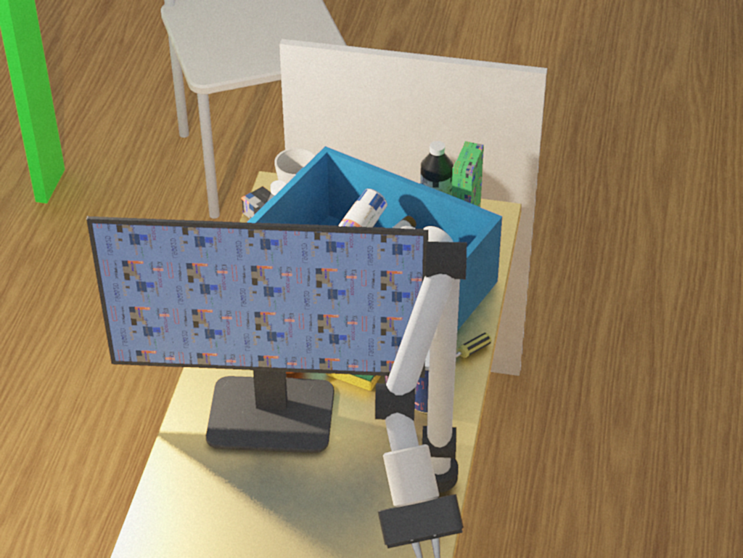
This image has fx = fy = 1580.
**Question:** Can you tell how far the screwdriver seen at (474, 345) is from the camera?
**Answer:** around 9.7 ft

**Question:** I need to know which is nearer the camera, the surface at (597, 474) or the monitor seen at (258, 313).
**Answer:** the monitor seen at (258, 313)

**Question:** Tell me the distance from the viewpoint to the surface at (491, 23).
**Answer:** around 16.8 ft

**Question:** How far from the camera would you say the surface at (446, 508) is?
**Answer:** around 7.5 ft

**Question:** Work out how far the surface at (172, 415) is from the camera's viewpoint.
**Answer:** around 9.4 ft

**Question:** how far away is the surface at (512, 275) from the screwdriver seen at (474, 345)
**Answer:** around 2.8 ft

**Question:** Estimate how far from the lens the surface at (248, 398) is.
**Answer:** around 9.4 ft

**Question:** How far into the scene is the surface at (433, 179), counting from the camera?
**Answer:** around 10.4 ft

